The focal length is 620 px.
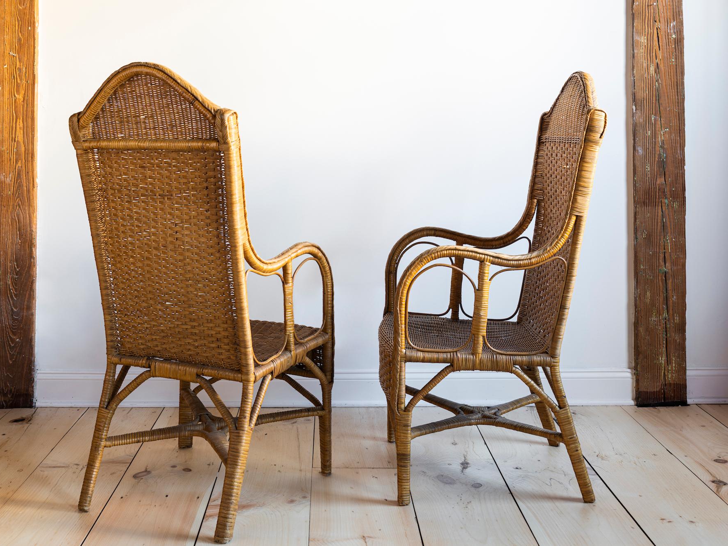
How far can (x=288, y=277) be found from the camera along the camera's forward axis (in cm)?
156

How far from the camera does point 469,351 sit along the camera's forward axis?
1555 mm

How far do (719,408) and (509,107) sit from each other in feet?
4.43

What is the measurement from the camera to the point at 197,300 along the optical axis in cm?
141

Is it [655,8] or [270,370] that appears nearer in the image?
[270,370]

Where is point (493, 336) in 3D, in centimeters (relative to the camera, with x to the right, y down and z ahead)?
(36, 18, 175)

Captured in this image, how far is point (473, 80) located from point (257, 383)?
145cm

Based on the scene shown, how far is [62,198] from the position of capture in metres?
2.25

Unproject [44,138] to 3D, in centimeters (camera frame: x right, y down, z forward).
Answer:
(-115, -49, 222)

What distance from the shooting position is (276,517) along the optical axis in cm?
153

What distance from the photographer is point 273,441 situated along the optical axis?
6.58 ft

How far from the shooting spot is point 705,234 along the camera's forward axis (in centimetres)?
235

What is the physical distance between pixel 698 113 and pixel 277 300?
170 centimetres

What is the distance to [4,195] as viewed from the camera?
219 cm

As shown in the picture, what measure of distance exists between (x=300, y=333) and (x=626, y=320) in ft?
4.40

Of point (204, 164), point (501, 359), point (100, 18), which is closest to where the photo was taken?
point (204, 164)

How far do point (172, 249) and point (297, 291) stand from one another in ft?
3.09

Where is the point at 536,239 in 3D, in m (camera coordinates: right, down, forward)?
(0.53, -0.11, 1.93)

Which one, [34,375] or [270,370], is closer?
[270,370]

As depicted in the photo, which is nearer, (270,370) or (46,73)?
(270,370)

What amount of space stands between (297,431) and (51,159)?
1320 millimetres

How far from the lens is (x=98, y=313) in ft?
7.51

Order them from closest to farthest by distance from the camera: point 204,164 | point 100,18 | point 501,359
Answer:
point 204,164
point 501,359
point 100,18
